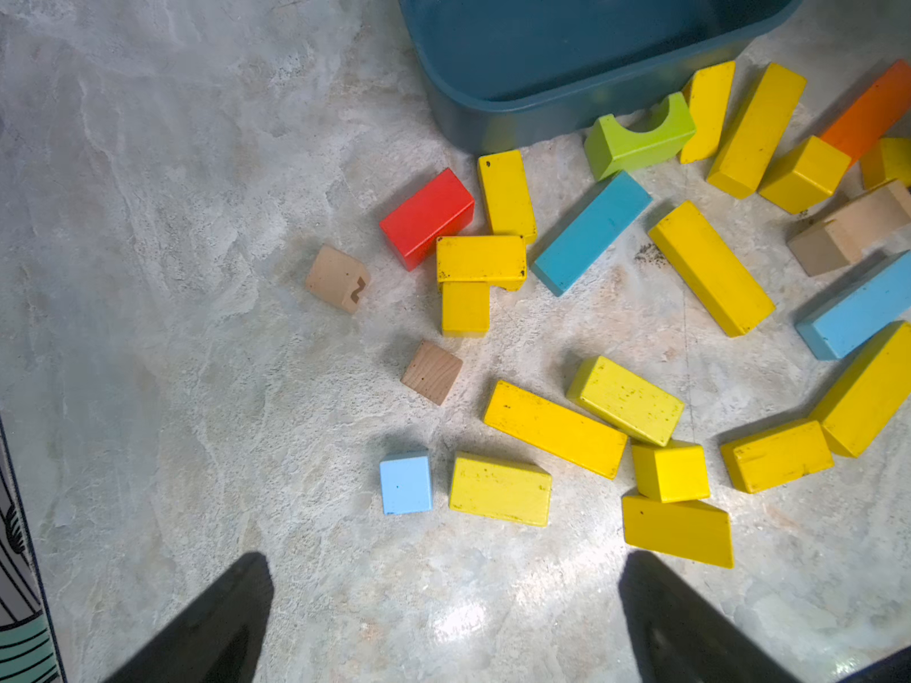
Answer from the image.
[request] If this photo were flipped vertically, which side of the yellow bar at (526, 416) would the plain wooden cube at (336, 283) appear on, right or left?
[reply] left
[request] To come at the yellow bar from its side facing the gripper, should you approach it from its right or left, in the camera's view?
[reply] left
[request] If the plain wooden cube at (336, 283) were reflected across the gripper in the camera view, which side of the gripper would it end up on, left or right?
[reply] right
